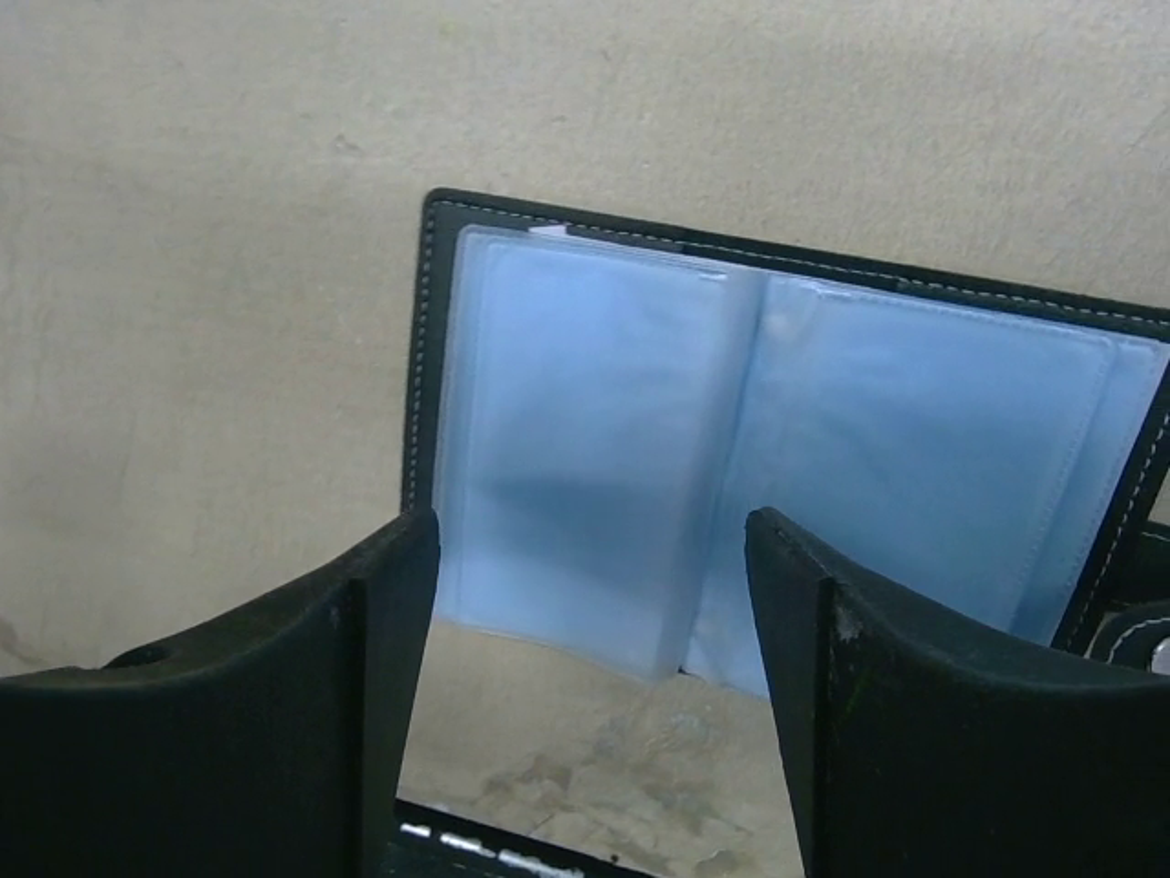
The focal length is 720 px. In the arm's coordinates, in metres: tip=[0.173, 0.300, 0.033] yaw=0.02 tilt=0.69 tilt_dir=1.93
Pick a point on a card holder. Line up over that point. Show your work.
Card holder: pixel (604, 439)
Going straight down, the gripper lands at: (603, 510)
Error right in the picture ≈ 0.000 m
Error up in the picture ≈ 0.016 m
Picture right, in the arm's axes = (cos(yaw), sin(yaw)) = (cos(0.02), sin(0.02)) = (1.000, 0.020)
Picture up, in the arm's axes = (-sin(yaw), cos(yaw)) = (-0.020, 1.000)
Move = error right * picture right + error up * picture up = 0.000 * (1.000, 0.020) + 0.016 * (-0.020, 1.000) = (0.000, 0.016) m
Goal = tip + move = (0.173, 0.300) + (0.000, 0.016) = (0.173, 0.316) m
Length of the move = sqrt(0.000^2 + 0.016^2) = 0.016 m
Already lined up (within 0.02 m)? 0.016 < 0.02, so yes
